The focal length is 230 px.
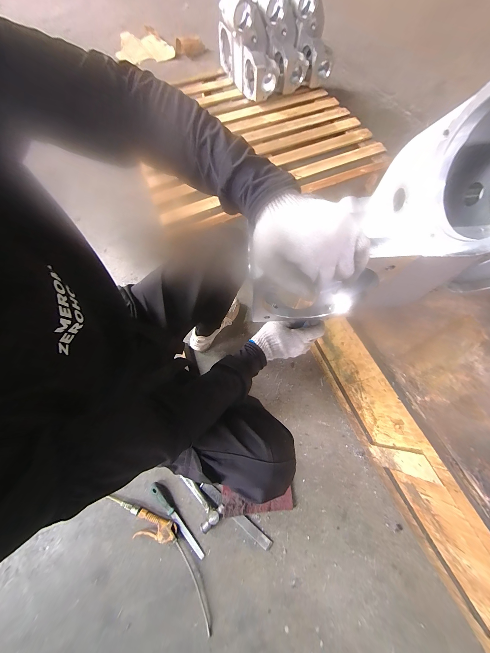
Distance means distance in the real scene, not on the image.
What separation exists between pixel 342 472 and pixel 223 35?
2.11 m

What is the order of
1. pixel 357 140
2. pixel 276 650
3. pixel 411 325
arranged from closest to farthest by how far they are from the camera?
pixel 411 325 < pixel 276 650 < pixel 357 140

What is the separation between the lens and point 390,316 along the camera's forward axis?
0.43 metres

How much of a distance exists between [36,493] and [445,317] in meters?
0.60

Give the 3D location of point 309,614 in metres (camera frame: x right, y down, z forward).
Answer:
(0.183, 0.821, 0.666)

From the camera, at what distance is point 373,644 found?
0.65 meters

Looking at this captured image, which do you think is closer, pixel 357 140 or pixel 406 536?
pixel 406 536

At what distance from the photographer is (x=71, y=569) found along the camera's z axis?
0.69 m

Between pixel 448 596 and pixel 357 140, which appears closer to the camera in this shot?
pixel 448 596

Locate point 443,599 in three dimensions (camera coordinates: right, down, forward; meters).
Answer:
(0.576, 0.791, 0.677)

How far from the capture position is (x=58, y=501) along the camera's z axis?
20.6 centimetres

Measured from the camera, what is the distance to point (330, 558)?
0.71 meters

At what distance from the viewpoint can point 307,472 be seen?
0.78 m

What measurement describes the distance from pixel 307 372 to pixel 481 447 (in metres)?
0.56

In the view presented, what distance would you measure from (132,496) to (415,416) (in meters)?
0.83

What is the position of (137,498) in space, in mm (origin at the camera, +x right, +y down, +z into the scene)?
(-339, 542, 736)

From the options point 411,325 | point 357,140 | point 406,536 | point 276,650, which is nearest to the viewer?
point 411,325

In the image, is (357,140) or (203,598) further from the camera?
(357,140)

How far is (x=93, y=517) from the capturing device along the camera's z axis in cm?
74.6

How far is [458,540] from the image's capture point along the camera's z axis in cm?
56.0

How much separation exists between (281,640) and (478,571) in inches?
21.31

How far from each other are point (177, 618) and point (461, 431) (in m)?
0.86

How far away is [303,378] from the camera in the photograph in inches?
34.96
